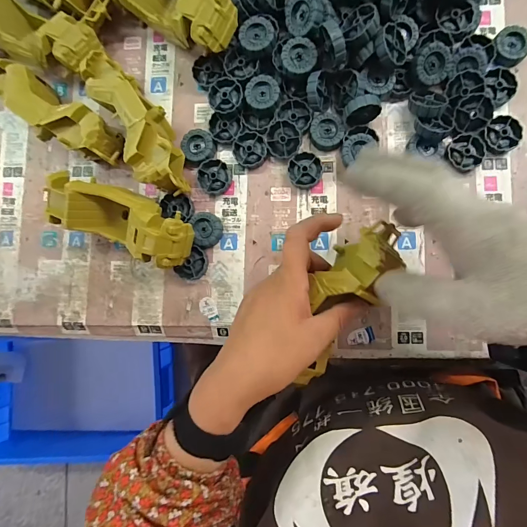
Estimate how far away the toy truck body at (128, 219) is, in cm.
35.3
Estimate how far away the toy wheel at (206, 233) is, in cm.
36.7
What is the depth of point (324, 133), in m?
0.353
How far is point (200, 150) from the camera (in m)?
0.366
